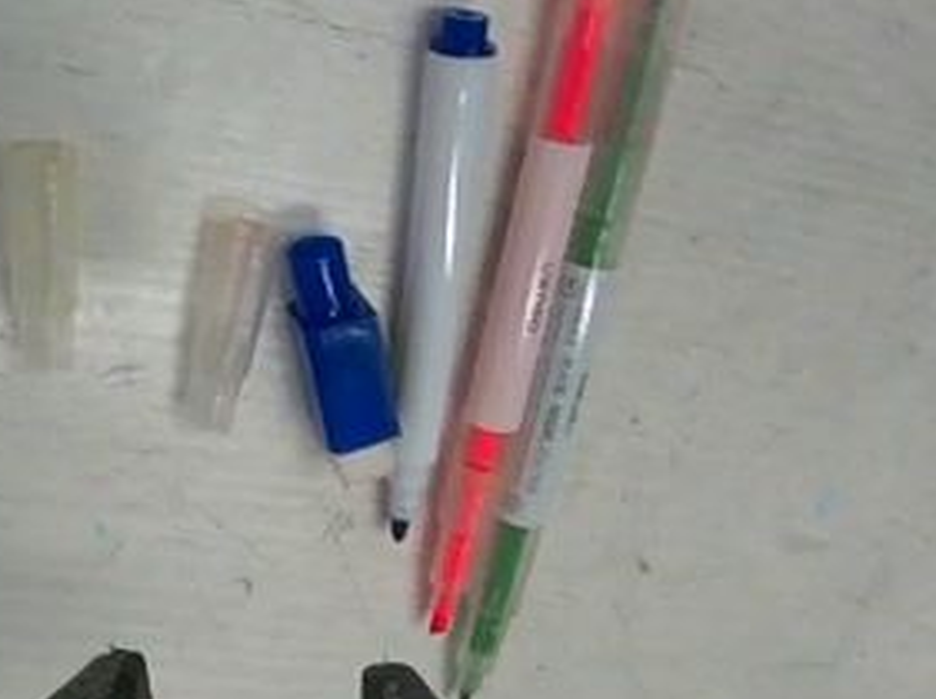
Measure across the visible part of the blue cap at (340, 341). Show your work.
Real span ≈ 3.3 cm
Opposite edges: (313, 238), (368, 444)
Span in the image = √((368 − 313)² + (444 − 238)²) = 213 px
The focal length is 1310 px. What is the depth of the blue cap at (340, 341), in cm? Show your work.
Depth = focal length × real span / span in the image = 1310 × 3.3 / 213 = 20.3 cm
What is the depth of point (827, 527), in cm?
26.6
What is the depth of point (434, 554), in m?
0.24
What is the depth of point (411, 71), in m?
0.19
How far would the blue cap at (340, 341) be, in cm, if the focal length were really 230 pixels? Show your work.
Depth = focal length × real span / span in the image = 230 × 3.3 / 213 = 3.6 cm
